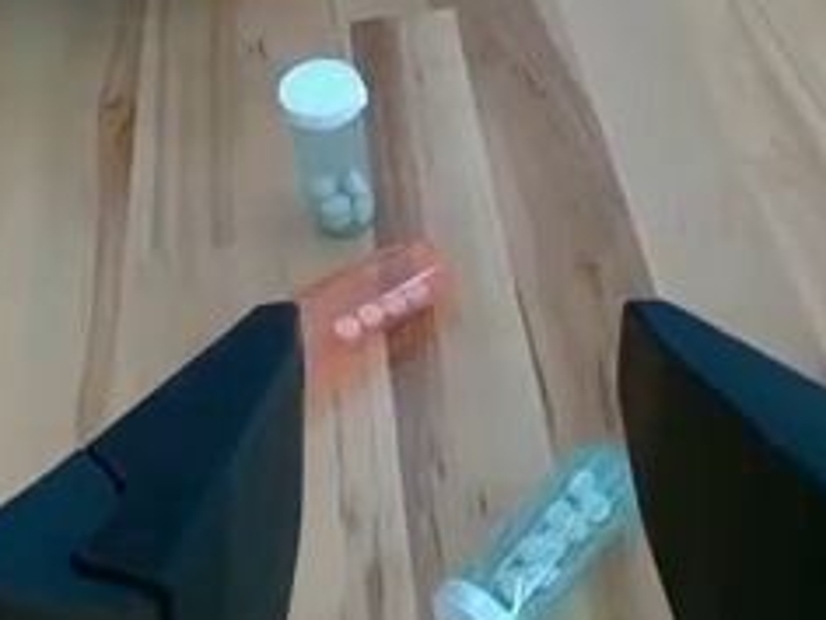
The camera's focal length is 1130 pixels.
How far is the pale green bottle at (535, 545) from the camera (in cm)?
27.4
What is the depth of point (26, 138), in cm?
44.7
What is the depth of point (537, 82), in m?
0.439
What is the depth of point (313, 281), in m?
0.378
